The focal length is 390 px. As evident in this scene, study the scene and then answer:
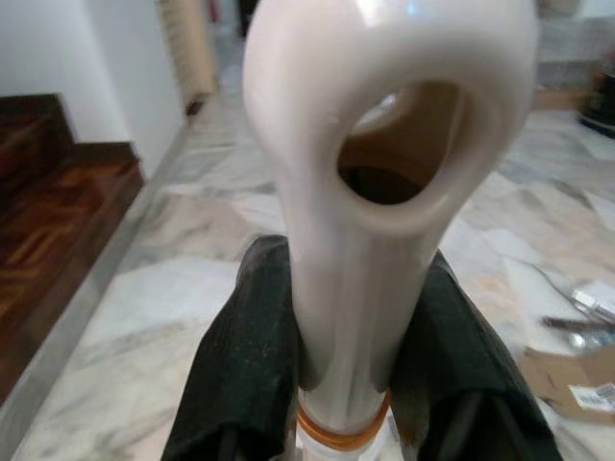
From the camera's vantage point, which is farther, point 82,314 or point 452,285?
point 82,314

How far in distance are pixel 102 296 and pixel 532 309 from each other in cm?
112.9

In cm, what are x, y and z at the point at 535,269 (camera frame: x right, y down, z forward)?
(62.6, 11.3, 109.0)

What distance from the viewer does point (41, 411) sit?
2.733 feet

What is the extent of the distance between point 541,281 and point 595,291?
119mm

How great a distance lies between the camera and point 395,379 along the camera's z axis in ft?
0.259

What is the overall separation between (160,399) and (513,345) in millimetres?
796

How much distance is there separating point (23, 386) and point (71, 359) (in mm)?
123

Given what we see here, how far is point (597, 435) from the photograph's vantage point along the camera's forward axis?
75.5cm

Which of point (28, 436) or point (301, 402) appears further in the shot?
point (28, 436)

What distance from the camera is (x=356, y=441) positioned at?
0.093m

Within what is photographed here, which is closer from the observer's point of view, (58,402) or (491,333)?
(491,333)

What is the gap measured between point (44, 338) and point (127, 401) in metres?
0.228

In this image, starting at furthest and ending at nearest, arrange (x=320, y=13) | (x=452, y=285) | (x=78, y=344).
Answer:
(x=78, y=344) → (x=452, y=285) → (x=320, y=13)

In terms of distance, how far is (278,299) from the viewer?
0.227 ft

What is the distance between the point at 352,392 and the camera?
0.075m

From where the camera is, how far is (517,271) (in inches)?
42.72

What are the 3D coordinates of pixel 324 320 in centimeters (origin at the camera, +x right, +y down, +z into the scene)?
(0.2, 1.5, 6.2)

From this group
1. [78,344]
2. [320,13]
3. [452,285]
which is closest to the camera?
[320,13]

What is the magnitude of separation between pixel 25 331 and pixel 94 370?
6.71 inches

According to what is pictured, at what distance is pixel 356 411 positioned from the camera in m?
0.082

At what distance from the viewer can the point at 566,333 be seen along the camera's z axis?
91.2cm

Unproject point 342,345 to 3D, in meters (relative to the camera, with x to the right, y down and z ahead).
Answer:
(0.005, 0.019, 0.065)
